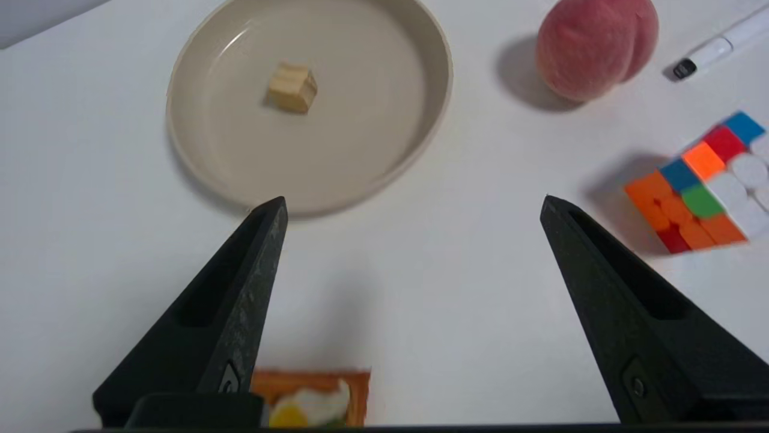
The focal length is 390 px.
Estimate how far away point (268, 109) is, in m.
0.320
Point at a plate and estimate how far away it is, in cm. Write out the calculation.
Pixel: (385, 121)
Endpoints: (166, 109), (443, 109)
Size in pixels = 443 - 166 = 277 px
True size: about 21.1 cm
Depth = focal length * true size / size in pixels = 390 * 21.1 / 277 = 29.7 cm
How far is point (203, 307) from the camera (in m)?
0.080
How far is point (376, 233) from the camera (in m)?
0.275
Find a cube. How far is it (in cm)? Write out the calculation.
Pixel: (292, 87)
Endpoints: (268, 83), (317, 93)
Size in pixels = sqrt((317 - 268)^2 + (93 - 83)^2) = 50 px
True size: about 3.9 cm
Depth = focal length * true size / size in pixels = 390 * 3.9 / 50 = 30.4 cm
